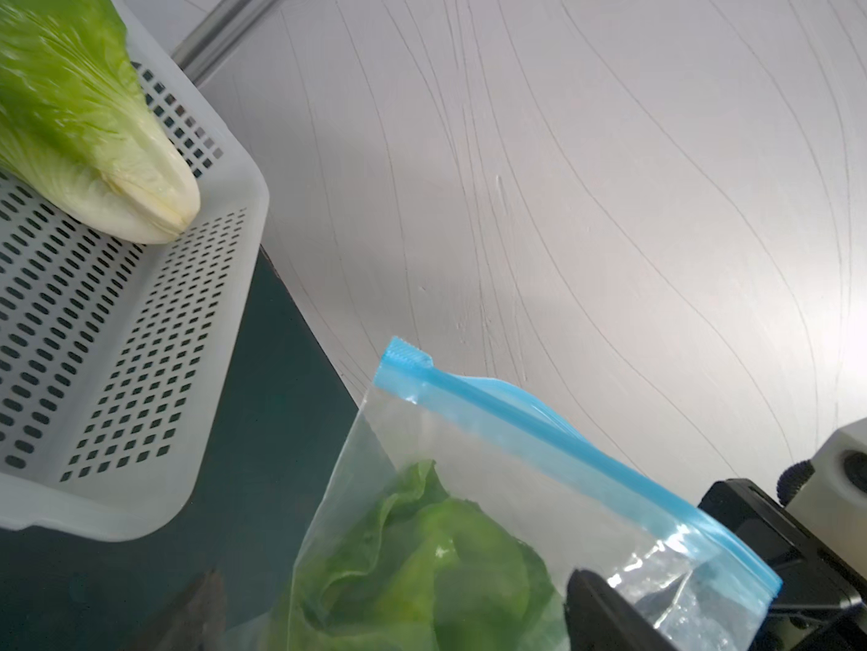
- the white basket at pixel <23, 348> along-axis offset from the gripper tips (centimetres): 16.9
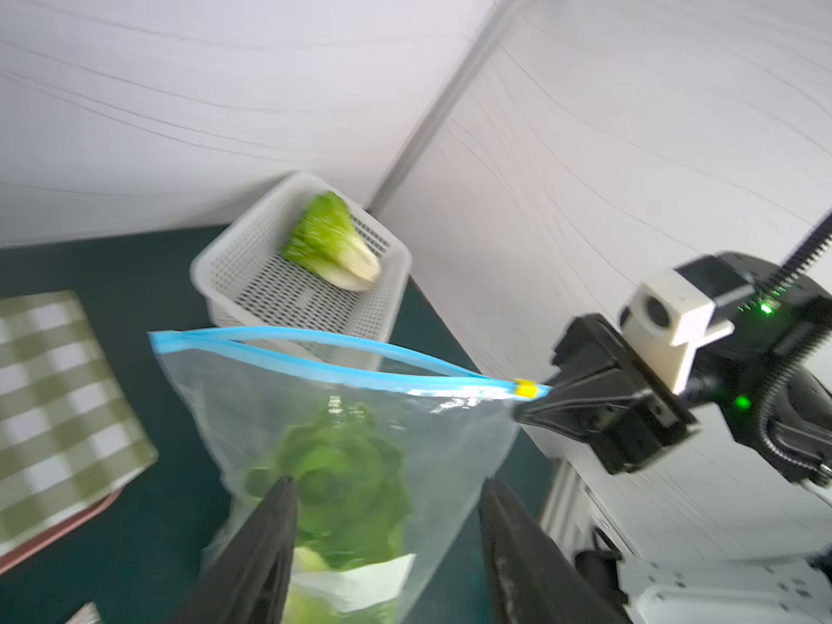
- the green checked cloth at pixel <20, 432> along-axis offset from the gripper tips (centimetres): 17.4
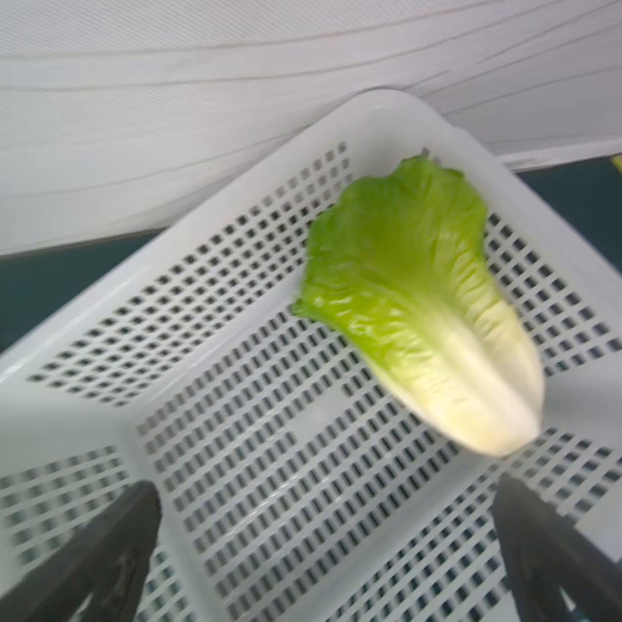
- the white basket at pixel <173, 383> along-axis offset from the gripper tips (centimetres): 17.2
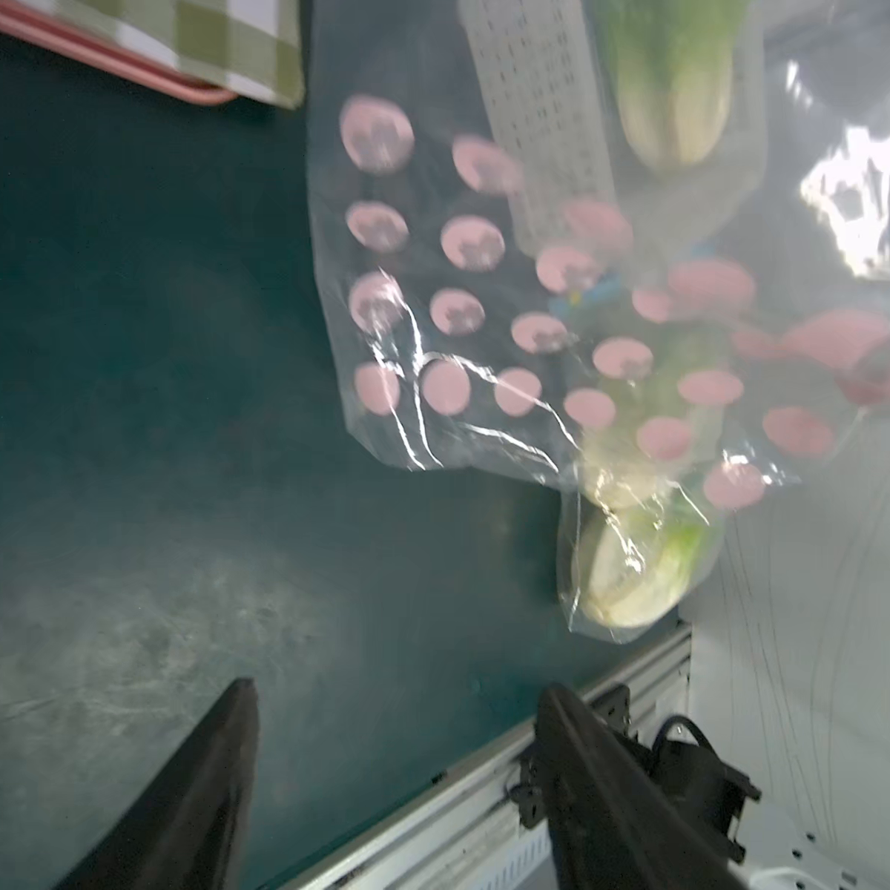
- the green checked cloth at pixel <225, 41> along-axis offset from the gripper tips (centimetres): 22.7
